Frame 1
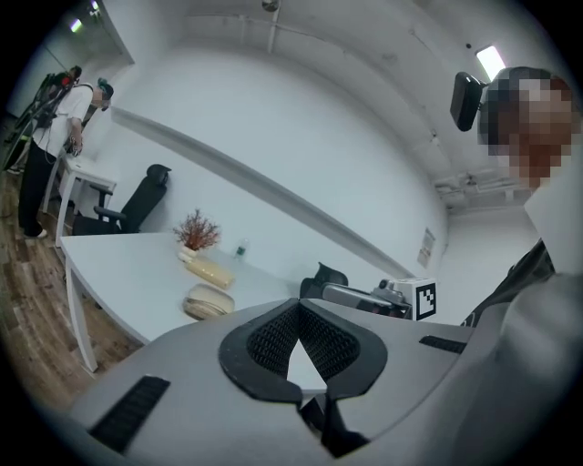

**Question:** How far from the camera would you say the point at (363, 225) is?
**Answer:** The camera's distance to the point at (363, 225) comes out to 1.27 m.

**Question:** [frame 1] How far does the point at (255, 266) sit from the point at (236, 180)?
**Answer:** A straight line from the point at (236, 180) to the point at (255, 266) would be 0.78 m long.

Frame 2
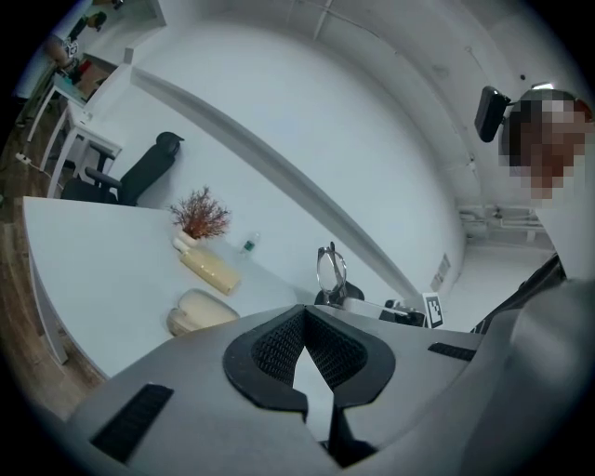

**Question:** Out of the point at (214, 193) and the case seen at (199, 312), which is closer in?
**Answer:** Between the point at (214, 193) and the case seen at (199, 312), the lens is nearest to the case seen at (199, 312).

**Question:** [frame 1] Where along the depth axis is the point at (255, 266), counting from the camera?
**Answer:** From the lens, the point at (255, 266) is about 1.19 m away.

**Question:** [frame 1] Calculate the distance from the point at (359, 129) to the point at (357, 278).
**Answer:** distance from the point at (359, 129) to the point at (357, 278) is roughly 1.69 m

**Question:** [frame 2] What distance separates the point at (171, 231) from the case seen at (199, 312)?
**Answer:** The segment joining the point at (171, 231) and the case seen at (199, 312) has a length of 0.49 m.

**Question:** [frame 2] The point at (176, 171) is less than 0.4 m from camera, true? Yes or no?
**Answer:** no

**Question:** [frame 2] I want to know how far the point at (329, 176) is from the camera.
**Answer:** The camera sees the point at (329, 176) at a depth of 0.96 m.

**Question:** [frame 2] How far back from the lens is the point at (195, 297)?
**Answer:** Measured from the camera, the point at (195, 297) is 0.30 m away.

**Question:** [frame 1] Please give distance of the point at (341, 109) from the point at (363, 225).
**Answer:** In the real scene, the point at (341, 109) and the point at (363, 225) are separated by 1.30 m, point to point.

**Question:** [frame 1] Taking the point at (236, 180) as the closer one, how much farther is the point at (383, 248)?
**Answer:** With the point at (236, 180) set to zero depth, the point at (383, 248) sits at 0.23 m.

